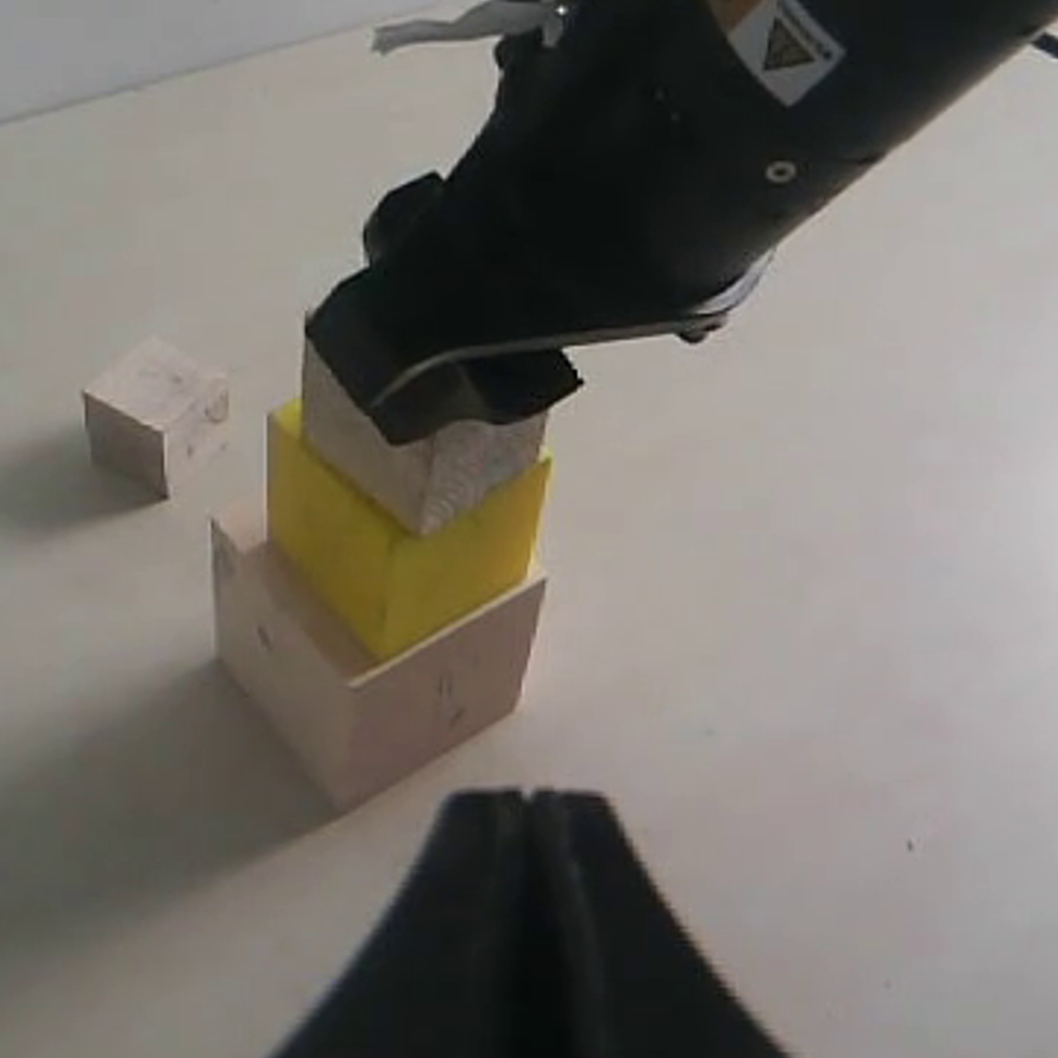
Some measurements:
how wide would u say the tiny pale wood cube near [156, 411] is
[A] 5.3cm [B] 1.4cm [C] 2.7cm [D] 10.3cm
A
